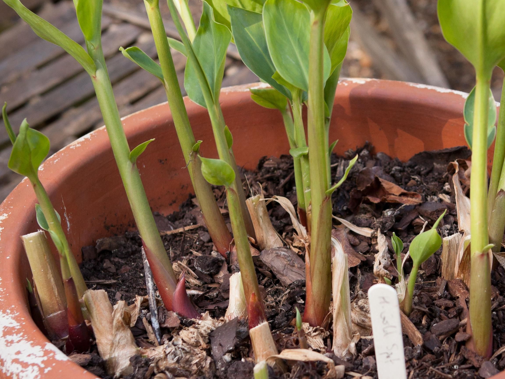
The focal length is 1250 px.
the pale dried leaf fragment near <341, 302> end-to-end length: 7.0 cm.
